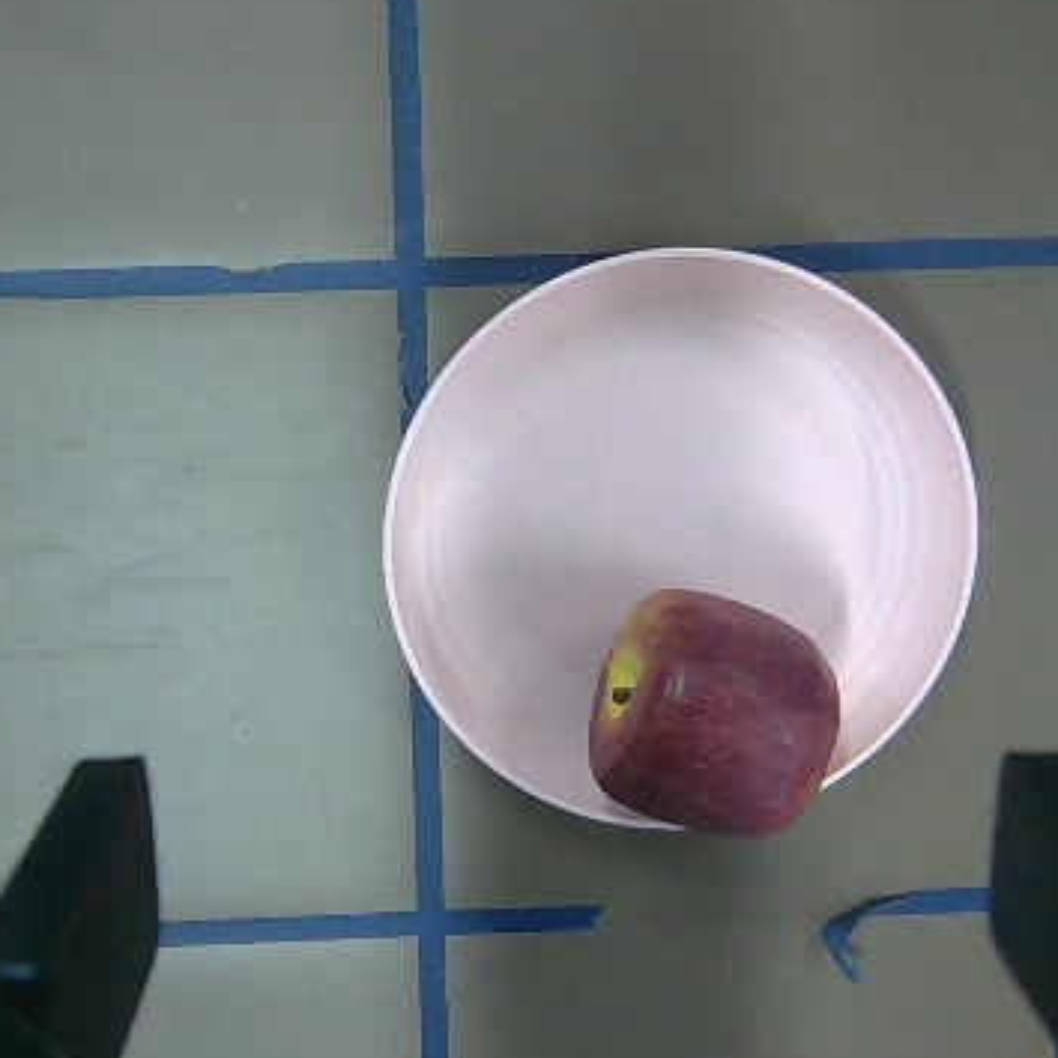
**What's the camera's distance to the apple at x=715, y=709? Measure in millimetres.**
416 millimetres

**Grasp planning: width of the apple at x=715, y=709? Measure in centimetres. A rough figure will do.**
8 centimetres

